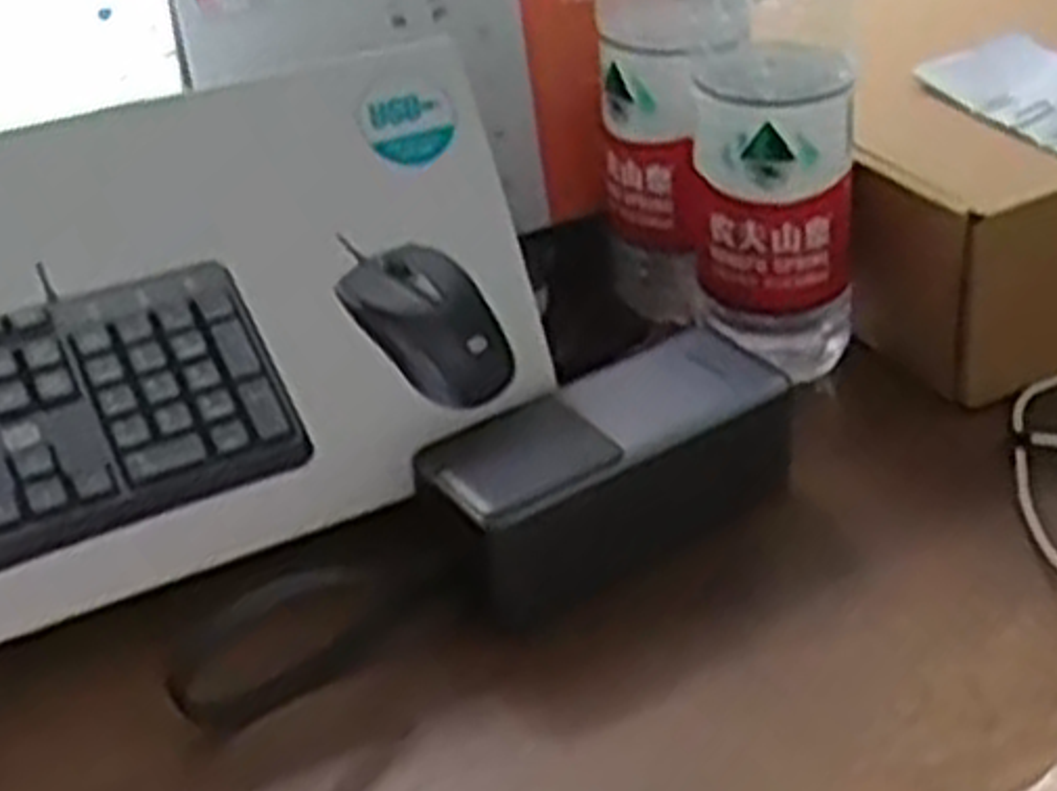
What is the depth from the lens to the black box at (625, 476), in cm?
51.8
